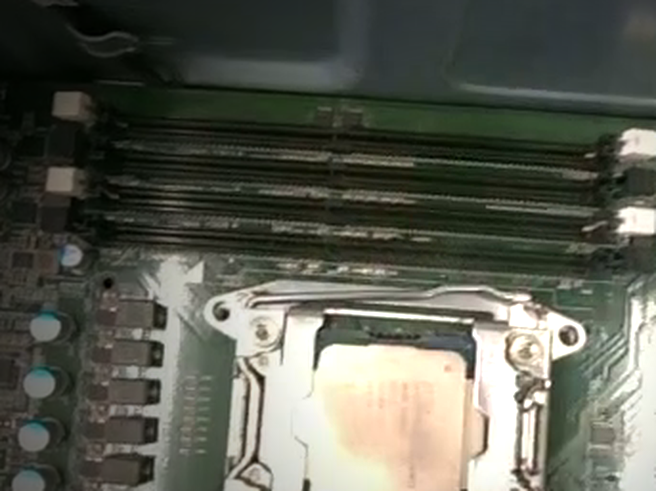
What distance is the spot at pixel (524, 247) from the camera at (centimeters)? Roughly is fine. The spot at pixel (524, 247) sits about 20 centimetres away.
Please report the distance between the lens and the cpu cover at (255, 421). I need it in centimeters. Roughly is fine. Depth: 20 centimetres.
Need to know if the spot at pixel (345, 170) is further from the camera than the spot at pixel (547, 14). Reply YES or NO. YES
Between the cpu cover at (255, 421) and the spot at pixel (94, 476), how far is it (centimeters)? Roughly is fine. 5 centimetres or so.
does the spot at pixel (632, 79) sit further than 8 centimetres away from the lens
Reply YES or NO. YES
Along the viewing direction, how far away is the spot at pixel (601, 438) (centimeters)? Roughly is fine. I'd say 20 centimetres.
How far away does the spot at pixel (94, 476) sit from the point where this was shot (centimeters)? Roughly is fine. I'd say 20 centimetres.
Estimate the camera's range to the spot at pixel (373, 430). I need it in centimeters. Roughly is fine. It's roughly 19 centimetres from the lens.
